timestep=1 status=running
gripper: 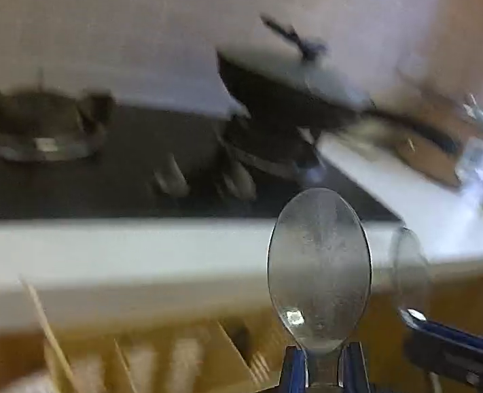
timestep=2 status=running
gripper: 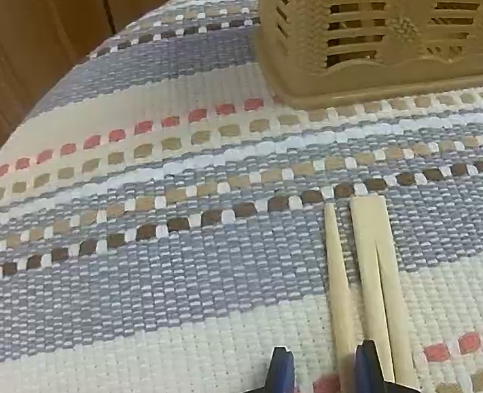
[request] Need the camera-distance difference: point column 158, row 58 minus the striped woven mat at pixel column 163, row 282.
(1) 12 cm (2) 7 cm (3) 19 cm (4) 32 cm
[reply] (2) 7 cm
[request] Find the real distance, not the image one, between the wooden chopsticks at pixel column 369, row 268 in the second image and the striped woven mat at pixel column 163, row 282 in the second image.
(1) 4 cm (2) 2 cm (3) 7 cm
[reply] (3) 7 cm
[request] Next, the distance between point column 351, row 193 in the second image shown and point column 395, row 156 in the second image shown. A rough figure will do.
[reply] 3 cm.
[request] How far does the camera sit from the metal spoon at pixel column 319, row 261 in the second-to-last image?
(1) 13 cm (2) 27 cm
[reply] (1) 13 cm
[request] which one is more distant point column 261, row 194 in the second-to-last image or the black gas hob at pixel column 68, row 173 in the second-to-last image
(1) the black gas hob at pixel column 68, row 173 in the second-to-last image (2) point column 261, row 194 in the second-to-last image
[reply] (2) point column 261, row 194 in the second-to-last image
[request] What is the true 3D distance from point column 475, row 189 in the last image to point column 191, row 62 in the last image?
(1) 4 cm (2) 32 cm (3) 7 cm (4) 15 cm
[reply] (4) 15 cm
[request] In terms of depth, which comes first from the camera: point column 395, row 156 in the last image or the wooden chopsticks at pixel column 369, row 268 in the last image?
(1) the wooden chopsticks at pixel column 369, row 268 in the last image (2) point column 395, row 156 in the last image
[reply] (1) the wooden chopsticks at pixel column 369, row 268 in the last image
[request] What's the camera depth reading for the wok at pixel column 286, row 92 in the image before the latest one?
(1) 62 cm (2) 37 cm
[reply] (1) 62 cm
